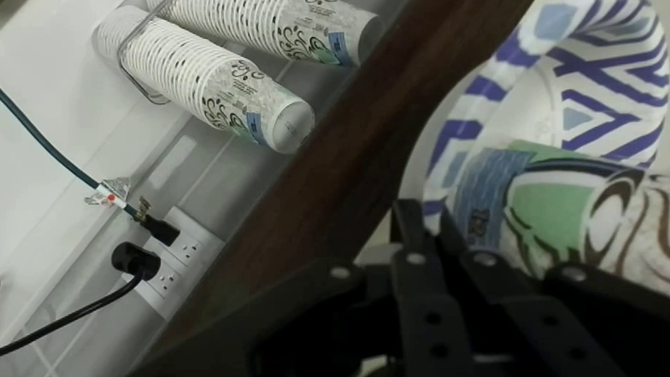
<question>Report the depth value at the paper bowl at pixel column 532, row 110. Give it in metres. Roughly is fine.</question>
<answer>0.22m, roughly.</answer>
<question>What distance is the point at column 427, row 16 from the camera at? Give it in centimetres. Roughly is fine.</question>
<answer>Depth: 25cm.</answer>
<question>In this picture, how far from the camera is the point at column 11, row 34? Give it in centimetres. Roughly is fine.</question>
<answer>Maybe 68cm.</answer>
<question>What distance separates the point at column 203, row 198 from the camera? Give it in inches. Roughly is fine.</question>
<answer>It's 28in away.</answer>
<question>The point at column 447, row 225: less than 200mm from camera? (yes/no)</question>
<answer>Yes.</answer>
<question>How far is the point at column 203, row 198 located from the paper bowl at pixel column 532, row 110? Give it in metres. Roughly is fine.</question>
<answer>My estimate is 0.56m.</answer>
